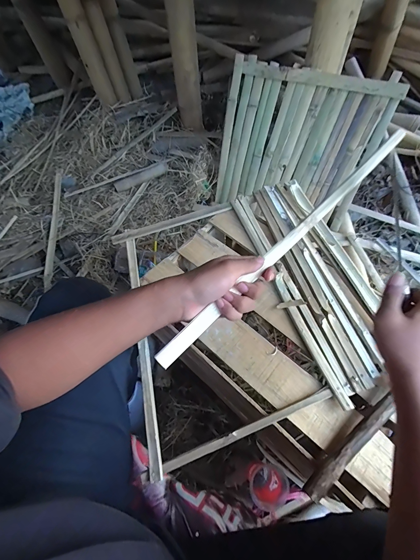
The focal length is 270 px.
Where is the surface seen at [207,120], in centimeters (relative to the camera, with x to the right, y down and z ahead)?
(-1.2, -84.2, 144.2)

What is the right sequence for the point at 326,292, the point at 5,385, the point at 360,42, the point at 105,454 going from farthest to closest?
the point at 360,42, the point at 326,292, the point at 105,454, the point at 5,385

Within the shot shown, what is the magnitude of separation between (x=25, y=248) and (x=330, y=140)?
112.7 cm

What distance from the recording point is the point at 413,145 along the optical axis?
1.053 meters

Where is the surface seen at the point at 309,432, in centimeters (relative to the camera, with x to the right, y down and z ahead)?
(17.1, 26.2, 47.2)

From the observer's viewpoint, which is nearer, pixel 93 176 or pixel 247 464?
pixel 247 464

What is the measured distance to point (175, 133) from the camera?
121.9cm

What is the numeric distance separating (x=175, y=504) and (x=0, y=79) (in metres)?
2.033

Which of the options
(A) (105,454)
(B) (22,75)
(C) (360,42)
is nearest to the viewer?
(A) (105,454)

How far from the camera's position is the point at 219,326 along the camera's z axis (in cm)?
56.9

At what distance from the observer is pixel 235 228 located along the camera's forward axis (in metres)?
0.687

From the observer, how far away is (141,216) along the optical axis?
110.5 centimetres

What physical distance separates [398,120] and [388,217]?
0.480m

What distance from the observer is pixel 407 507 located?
285mm

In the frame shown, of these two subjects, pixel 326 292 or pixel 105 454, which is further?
pixel 326 292

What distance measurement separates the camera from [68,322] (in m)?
0.318

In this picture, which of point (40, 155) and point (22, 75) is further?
point (22, 75)

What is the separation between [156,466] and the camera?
0.427 meters

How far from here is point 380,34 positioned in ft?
3.596

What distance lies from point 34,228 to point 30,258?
0.397 ft

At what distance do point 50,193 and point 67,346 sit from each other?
106.8cm

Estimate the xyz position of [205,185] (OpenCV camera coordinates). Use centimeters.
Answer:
(-1.8, -37.2, 107.7)

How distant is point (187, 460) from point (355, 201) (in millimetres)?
1071
